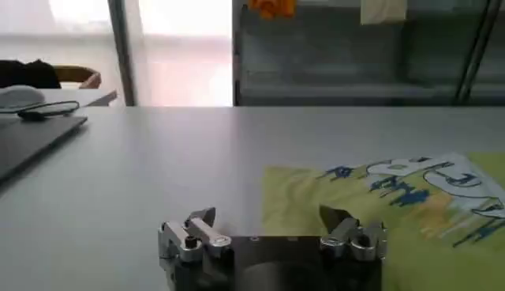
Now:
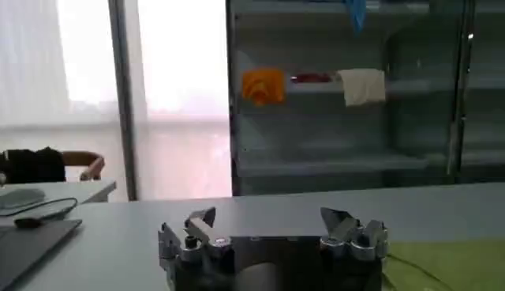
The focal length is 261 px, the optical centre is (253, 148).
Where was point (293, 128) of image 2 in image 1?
[300, 50]
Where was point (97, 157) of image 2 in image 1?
[93, 73]
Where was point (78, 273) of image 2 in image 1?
[90, 158]
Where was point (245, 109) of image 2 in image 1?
[249, 26]
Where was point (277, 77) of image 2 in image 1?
out of view
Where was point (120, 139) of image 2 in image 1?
[115, 55]
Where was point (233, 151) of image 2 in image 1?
[235, 69]
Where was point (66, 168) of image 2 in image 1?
[61, 83]
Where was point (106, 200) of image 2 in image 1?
[107, 105]
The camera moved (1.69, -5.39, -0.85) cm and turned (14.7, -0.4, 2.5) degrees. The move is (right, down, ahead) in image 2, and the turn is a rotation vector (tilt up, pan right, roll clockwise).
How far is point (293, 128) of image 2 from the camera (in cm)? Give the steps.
In image 1: (300, 50)
Lens distortion: small
Without the rotation = (300, 50) rotated by (-14.7, 0.4, -2.5) degrees = (296, 119)
Parallax in y = 119 - 128 = -9 px, too small to triangulate
Depth ≈ 153.8 cm
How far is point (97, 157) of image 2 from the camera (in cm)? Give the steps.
In image 1: (93, 73)
Lens distortion: small
Without the rotation = (93, 73) rotated by (-14.7, 0.4, -2.5) degrees = (100, 149)
Parallax in y = 149 - 157 = -8 px, too small to triangulate
Depth ≈ 150.5 cm
